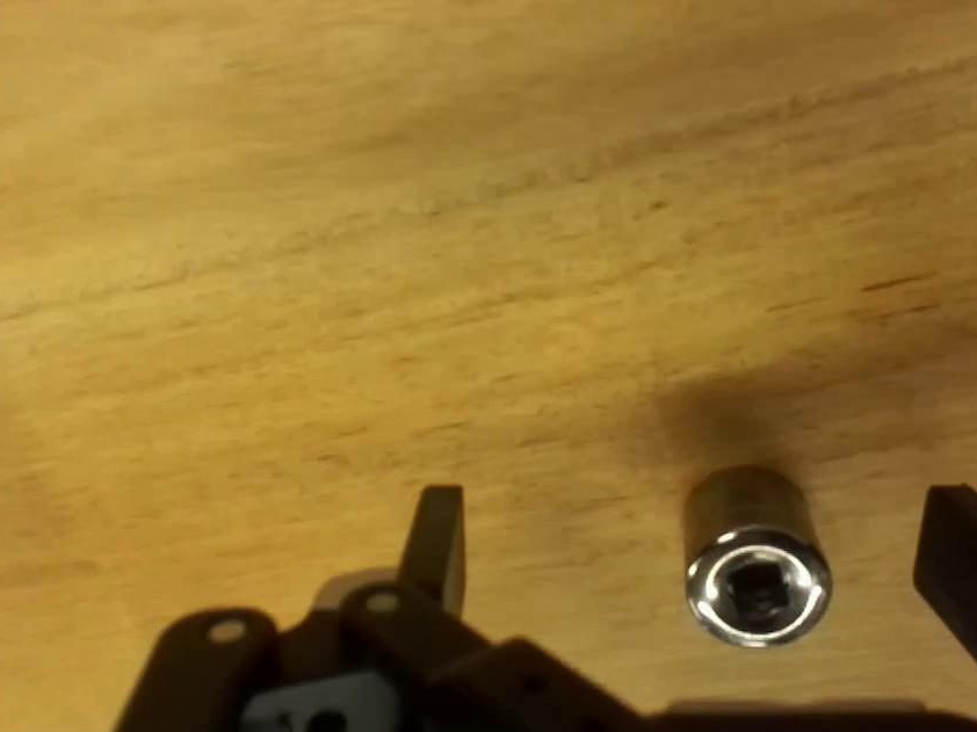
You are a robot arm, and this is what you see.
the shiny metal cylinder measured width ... 2.5cm.
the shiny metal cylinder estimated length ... 3.7cm.
